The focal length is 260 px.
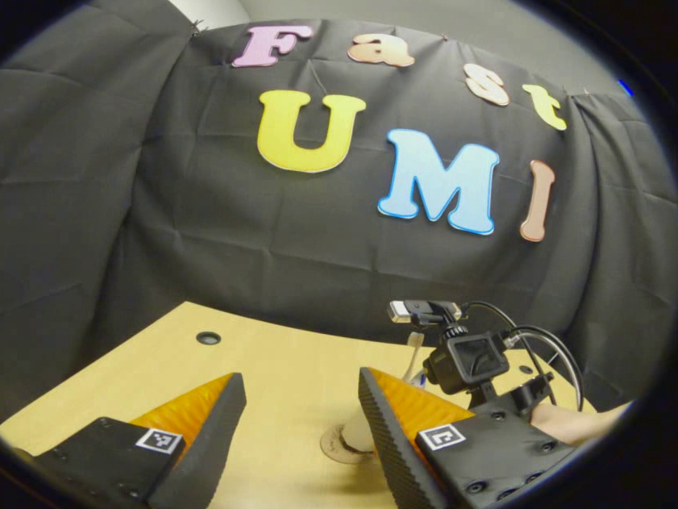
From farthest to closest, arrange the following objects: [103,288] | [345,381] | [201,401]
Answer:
[103,288]
[345,381]
[201,401]

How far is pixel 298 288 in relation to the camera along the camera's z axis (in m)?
0.811

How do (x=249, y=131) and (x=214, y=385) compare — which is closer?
(x=214, y=385)

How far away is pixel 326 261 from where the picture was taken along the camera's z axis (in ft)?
2.670

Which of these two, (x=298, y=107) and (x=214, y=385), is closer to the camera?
(x=214, y=385)

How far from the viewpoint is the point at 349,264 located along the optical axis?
819 millimetres

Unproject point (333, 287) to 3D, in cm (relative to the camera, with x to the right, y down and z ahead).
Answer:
(-1.7, 12.2, 82.2)

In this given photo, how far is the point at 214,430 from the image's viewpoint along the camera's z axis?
0.073 metres

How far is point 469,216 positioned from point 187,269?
1003 mm

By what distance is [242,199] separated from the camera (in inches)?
30.32

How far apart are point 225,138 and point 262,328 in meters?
0.730

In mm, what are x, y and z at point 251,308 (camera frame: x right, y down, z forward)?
(-290, 207, 799)

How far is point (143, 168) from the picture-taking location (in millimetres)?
722

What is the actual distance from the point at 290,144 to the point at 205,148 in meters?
0.311

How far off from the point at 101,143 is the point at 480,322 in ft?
5.154

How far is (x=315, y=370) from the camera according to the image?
506mm

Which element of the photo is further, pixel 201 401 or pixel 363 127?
pixel 363 127

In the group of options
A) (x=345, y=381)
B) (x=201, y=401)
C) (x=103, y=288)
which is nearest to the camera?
(x=201, y=401)

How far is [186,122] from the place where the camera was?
0.719 metres

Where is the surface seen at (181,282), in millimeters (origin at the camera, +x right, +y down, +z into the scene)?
(-553, 116, 775)

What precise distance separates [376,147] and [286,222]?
421 mm

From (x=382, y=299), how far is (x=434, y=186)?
464 mm

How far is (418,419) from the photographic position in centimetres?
8.6
